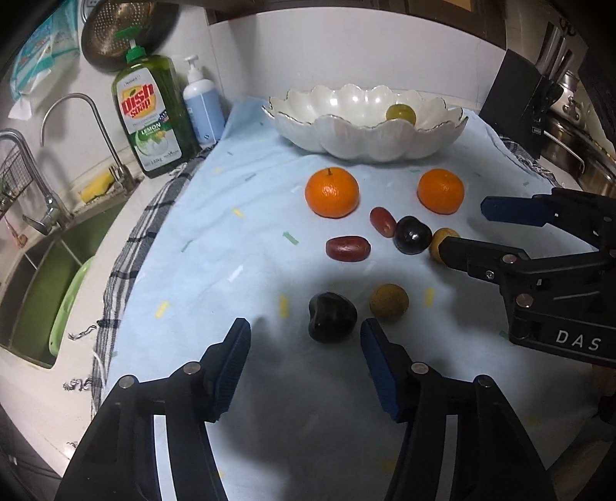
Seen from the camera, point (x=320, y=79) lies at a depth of 35.3cm.
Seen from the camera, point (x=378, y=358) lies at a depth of 8.5cm.
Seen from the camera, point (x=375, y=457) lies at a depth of 8.2cm.
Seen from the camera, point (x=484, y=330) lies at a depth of 11.4cm.
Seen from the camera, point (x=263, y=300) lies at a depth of 15.0cm.
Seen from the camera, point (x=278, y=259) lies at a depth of 17.2cm.
